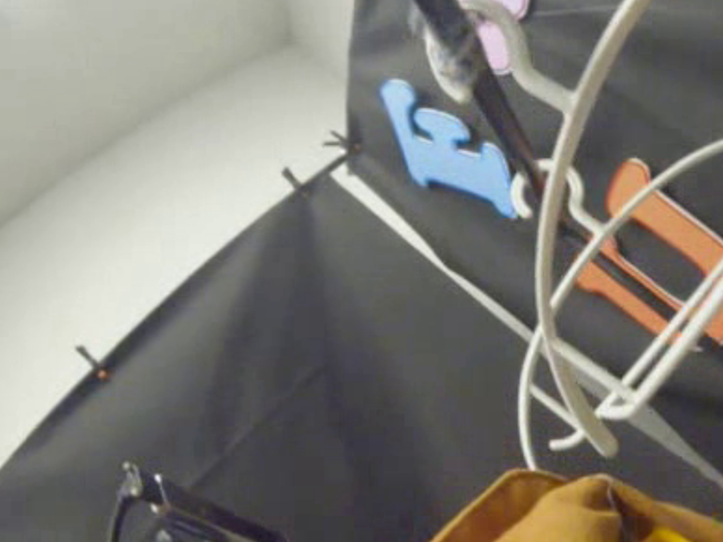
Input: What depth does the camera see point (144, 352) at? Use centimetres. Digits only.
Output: 162.7
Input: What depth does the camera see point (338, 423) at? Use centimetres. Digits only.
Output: 148.2
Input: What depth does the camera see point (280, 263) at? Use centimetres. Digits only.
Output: 155.9
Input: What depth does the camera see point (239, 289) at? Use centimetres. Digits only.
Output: 166.3
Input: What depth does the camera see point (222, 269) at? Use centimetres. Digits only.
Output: 169.0
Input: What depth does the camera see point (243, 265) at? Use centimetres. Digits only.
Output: 167.2
